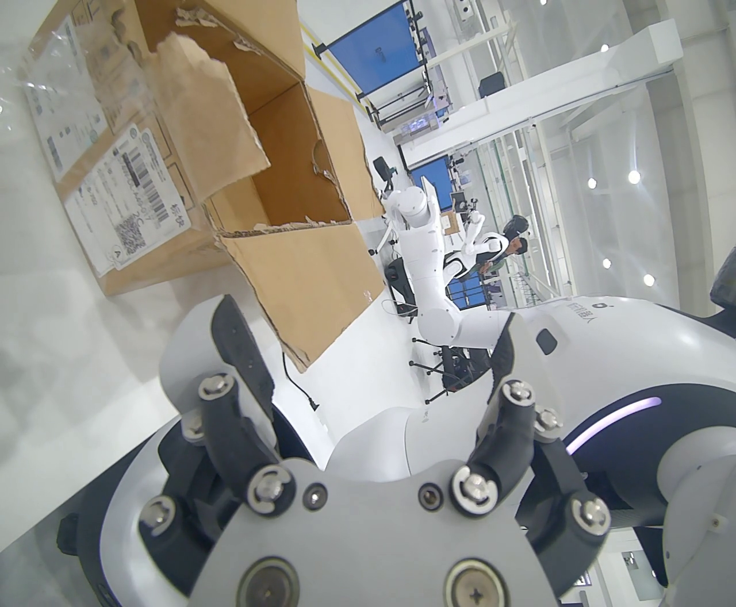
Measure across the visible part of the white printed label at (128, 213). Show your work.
Physical size ≈ 7.1 cm
Opposite edges: (101, 158), (147, 252)
Size in the image = √((147 - 101)² + (252 - 158)²) = 105 px
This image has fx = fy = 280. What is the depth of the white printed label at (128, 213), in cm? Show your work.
Distance = focal length × physical size / size in the image = 280 × 7.1 / 105 = 18.9 cm
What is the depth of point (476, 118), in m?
4.702
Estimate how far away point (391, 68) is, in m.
3.349
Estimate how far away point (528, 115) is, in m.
4.317
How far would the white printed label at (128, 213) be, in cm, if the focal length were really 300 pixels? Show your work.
Distance = focal length × physical size / size in the image = 300 × 7.1 / 105 = 20.3 cm
